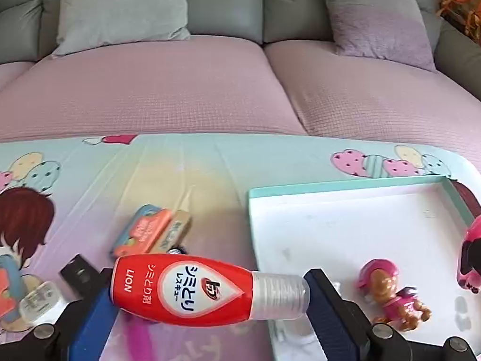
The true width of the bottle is 2.4 cm.
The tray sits 29.4 cm from the camera.
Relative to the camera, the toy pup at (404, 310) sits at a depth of 19.7 cm.
